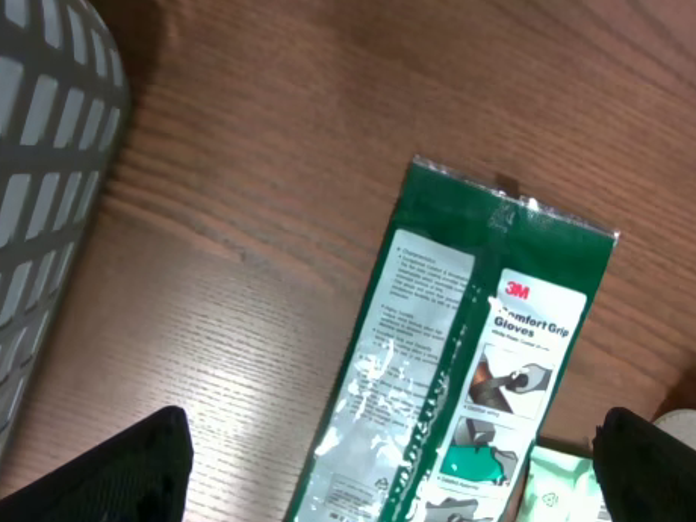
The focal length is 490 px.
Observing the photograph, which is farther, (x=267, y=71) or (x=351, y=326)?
(x=351, y=326)

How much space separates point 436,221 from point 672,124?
0.551ft

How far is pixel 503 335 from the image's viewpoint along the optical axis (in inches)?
11.65

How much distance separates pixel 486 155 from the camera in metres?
0.294

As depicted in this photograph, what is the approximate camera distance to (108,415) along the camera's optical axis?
1.015 ft

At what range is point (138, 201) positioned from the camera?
0.291 meters

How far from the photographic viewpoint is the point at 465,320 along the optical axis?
29.3 centimetres

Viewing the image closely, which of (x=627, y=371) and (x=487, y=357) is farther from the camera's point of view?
(x=627, y=371)

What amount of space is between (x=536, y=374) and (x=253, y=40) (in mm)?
262

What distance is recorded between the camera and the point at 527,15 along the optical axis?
283 mm

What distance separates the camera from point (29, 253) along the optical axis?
0.199 m

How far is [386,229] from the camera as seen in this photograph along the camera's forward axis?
0.973 feet

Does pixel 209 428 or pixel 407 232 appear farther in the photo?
pixel 209 428

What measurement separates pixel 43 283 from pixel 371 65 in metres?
0.200

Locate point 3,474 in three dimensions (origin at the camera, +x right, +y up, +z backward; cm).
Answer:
(-20.5, -12.8, -31.3)

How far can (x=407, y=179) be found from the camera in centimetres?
29.2

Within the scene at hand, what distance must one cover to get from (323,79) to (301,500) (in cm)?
25.8

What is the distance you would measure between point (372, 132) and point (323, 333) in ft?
0.412

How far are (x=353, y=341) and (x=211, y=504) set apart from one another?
0.463 feet

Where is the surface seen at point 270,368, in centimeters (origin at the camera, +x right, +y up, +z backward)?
(-4.7, -6.6, -30.9)

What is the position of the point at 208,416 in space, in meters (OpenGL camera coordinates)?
(-0.085, -0.096, -0.312)
